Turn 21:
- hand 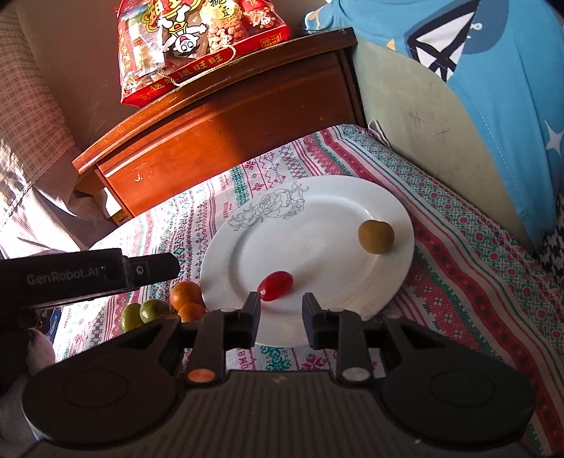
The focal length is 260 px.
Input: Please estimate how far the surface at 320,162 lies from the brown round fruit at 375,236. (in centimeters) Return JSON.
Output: {"answer_cm": 17.9}
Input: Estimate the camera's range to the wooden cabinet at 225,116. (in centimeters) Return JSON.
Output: {"answer_cm": 35.8}
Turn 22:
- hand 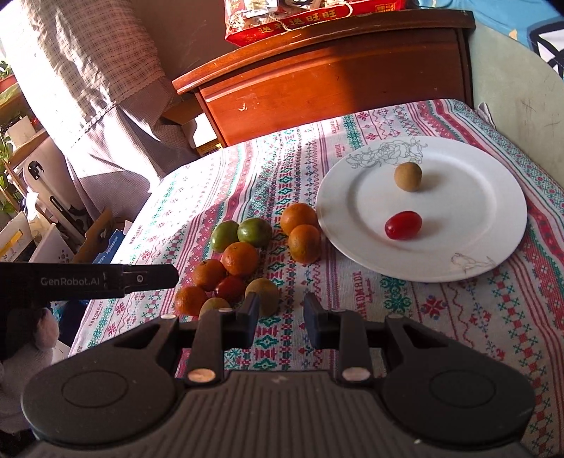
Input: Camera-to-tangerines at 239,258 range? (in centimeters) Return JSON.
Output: {"answer_cm": 22.2}
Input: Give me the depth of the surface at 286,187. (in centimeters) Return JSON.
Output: {"answer_cm": 30.6}
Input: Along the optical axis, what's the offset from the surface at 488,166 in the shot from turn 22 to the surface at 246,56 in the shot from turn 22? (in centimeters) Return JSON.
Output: {"answer_cm": 12.1}
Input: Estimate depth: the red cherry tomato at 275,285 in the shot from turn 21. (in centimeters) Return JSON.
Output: {"answer_cm": 20.7}
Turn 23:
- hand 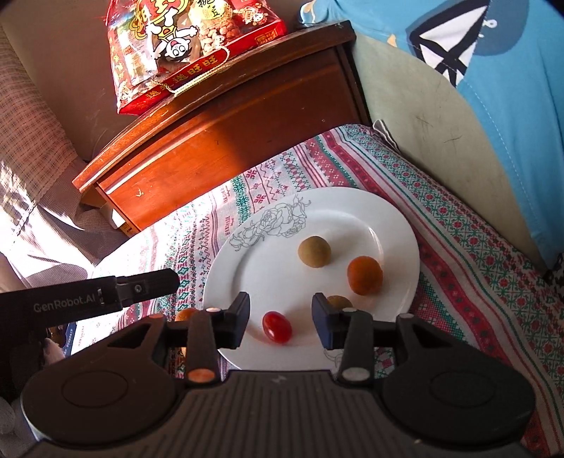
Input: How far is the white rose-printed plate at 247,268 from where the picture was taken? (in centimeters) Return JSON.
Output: {"answer_cm": 27.0}
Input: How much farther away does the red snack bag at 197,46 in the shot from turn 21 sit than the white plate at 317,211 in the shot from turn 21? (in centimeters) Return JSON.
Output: {"answer_cm": 14.0}
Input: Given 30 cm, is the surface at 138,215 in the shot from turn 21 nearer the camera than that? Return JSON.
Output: {"answer": false}
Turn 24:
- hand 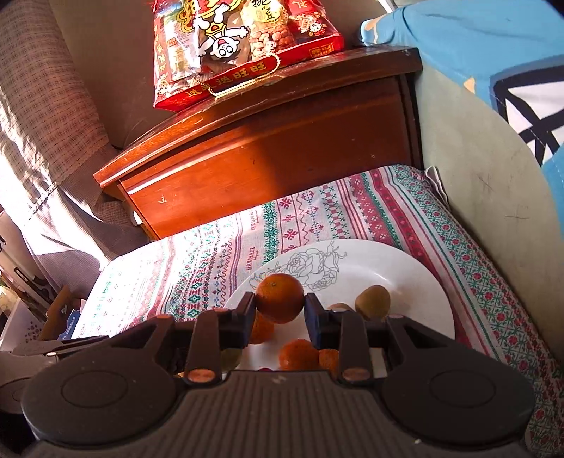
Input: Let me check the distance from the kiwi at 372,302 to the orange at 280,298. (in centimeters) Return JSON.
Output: {"answer_cm": 8.9}
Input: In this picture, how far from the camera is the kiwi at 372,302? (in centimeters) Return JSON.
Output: {"answer_cm": 18.5}
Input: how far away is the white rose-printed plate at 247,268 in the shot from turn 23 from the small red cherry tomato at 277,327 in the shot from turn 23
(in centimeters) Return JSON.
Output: {"answer_cm": 9.2}
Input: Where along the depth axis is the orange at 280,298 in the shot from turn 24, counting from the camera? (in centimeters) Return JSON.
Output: {"answer_cm": 13.2}
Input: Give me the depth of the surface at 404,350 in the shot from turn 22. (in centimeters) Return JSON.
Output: {"answer_cm": 6.3}
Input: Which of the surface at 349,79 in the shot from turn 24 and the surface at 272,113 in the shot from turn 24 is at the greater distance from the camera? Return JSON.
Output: {"answer": "surface at 272,113 in the shot from turn 24"}
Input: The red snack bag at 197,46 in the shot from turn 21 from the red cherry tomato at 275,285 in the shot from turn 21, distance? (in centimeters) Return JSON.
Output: {"answer_cm": 50.9}
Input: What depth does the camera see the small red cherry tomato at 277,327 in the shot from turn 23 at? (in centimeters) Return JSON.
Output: {"answer_cm": 19.1}
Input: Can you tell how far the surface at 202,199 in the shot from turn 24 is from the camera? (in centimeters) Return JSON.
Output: {"answer_cm": 38.0}
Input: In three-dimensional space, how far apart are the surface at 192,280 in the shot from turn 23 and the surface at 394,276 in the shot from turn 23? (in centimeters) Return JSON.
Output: {"answer_cm": 22.5}
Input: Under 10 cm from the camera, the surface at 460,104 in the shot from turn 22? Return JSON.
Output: {"answer": false}
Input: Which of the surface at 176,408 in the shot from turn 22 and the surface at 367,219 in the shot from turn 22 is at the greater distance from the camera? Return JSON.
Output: {"answer": "surface at 367,219 in the shot from turn 22"}
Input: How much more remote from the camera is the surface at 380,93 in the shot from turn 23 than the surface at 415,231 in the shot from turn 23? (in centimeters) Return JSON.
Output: {"answer_cm": 8.1}
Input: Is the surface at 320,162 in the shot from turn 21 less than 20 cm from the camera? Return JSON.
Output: {"answer": false}
